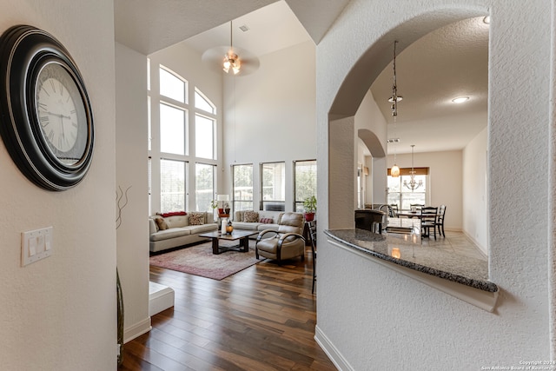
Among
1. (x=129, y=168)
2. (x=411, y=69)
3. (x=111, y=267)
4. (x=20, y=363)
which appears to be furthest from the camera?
(x=411, y=69)

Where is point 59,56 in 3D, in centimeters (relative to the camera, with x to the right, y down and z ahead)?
(-93, -54, 106)

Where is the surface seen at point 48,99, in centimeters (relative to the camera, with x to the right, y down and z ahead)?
(-92, -34, 100)

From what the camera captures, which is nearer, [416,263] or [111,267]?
[416,263]

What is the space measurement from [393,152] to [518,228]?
953 centimetres

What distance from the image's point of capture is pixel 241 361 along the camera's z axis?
200 cm

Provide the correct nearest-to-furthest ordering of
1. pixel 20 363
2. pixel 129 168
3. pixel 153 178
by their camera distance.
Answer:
pixel 20 363, pixel 129 168, pixel 153 178

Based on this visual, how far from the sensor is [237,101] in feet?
29.2

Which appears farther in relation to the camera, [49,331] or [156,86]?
[156,86]

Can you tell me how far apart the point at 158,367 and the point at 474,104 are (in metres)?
5.49

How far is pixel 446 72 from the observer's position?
300 centimetres

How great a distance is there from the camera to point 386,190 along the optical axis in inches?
208

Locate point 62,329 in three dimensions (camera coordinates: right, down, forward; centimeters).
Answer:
(-93, 62, 109)

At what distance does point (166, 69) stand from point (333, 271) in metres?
7.70

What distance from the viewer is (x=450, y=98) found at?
3873mm

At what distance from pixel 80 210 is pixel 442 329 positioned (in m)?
1.77

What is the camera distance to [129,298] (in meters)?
2.35

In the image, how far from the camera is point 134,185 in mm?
2410

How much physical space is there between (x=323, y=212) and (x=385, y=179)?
3.52 m

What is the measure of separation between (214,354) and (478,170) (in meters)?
7.24

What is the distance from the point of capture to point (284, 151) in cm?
793

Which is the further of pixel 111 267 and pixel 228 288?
pixel 228 288

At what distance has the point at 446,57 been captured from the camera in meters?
2.66
